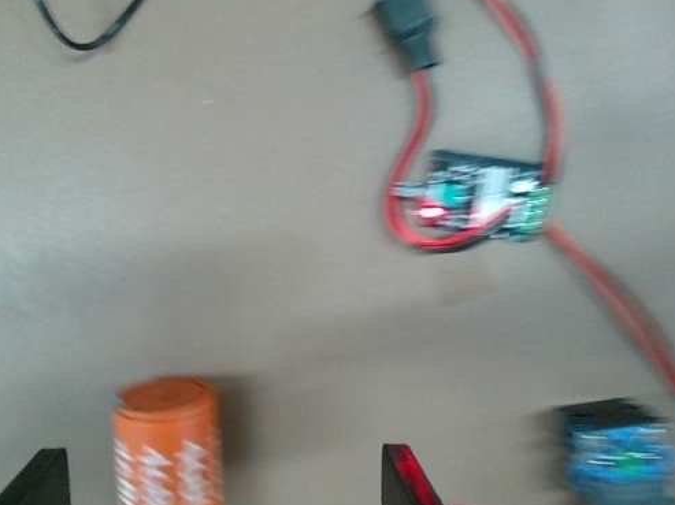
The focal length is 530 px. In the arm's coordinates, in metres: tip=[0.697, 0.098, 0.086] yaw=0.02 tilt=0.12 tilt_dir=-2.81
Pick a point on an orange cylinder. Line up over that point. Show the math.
Orange cylinder: pixel (167, 442)
Going straight down, the gripper lands at: (262, 361)
Gap right in the picture ≈ -0.036 m
Gap up in the picture ≈ -0.023 m
Picture right, in the arm's axes = (cos(yaw), sin(yaw)) = (cos(0.02), sin(0.02)) = (1.000, 0.020)
Picture up, in the arm's axes = (-sin(yaw), cos(yaw)) = (-0.020, 1.000)
Move = gap right × picture right + gap up × picture up = -0.036 × (1.000, 0.020) + (-0.023) × (-0.020, 1.000) = (-0.036, -0.024) m
Goal = tip + move = (0.697, 0.098) + (-0.036, -0.024) = (0.661, 0.074) m
Length of the move = √((-0.036)² + (-0.024)²) = 0.043 m
Lined up before the move (within 0.02 m)? 0.043 ≥ 0.02, so no
